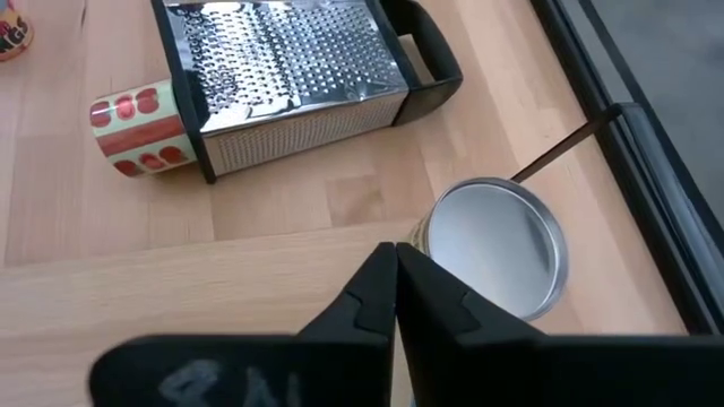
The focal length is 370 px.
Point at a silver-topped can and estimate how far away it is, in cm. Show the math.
Pixel: (497, 244)
Edge pixels: (441, 197), (564, 285)
Size in the image = √((564 − 441)² + (285 − 197)²) = 151 px
Physical size ≈ 6.9 cm
Distance from the camera = focal length × physical size / size in the image = 370 × 6.9 / 151 = 16.9 cm
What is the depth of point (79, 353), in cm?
20.9
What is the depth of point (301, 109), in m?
0.267
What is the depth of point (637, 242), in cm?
34.6
